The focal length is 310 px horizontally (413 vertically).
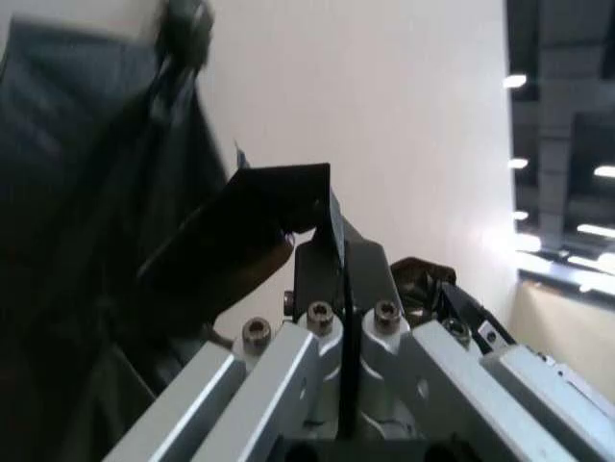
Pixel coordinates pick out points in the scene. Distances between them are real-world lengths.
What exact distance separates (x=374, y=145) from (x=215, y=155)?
50.8cm

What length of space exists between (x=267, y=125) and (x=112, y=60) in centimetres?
27.3

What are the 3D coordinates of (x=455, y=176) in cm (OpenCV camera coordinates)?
(68.6, -19.1, 141.5)

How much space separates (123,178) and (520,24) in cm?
421.3

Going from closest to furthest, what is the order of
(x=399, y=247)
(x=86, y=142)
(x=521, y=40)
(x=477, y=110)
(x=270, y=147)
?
1. (x=86, y=142)
2. (x=270, y=147)
3. (x=399, y=247)
4. (x=477, y=110)
5. (x=521, y=40)

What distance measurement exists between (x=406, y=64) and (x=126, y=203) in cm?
81.9

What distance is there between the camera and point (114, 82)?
309 mm

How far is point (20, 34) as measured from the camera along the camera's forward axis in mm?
243

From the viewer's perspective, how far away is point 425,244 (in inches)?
49.19

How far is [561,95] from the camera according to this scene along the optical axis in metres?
3.556

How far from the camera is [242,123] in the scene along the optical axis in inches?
19.99

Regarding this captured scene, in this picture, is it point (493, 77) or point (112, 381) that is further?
point (493, 77)

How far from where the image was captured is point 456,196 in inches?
57.86

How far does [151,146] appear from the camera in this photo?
0.356 meters

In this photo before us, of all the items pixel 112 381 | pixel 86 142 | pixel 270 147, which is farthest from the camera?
pixel 270 147

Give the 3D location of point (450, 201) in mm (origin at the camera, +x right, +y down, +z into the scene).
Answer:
(655, -105, 1407)

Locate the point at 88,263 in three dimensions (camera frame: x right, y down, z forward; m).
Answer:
(-0.225, 0.024, 0.322)

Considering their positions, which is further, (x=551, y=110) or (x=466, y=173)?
(x=551, y=110)

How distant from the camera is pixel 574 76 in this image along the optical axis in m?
3.342

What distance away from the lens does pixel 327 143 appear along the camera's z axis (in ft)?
2.226

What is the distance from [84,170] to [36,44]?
0.084 metres

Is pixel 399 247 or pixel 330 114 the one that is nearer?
pixel 330 114

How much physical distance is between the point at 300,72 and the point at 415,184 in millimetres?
642
